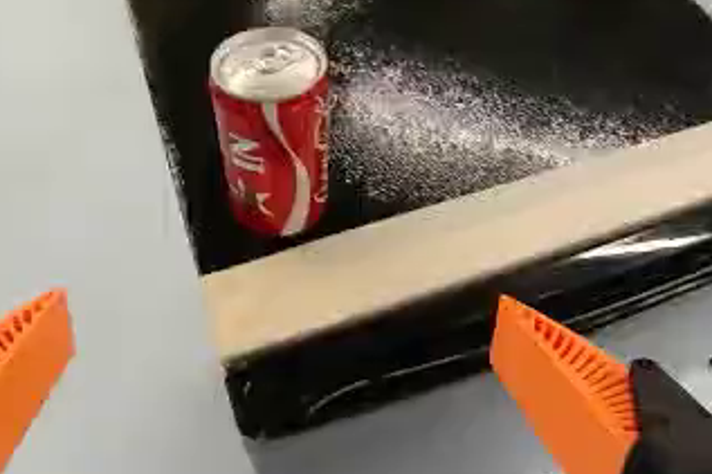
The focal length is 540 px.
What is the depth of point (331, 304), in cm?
28.1
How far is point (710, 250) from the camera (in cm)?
31.6
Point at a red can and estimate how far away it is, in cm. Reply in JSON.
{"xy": [270, 133], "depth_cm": 26.6}
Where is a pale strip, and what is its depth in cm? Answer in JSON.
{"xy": [535, 232], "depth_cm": 30.8}
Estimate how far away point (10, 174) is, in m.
1.45
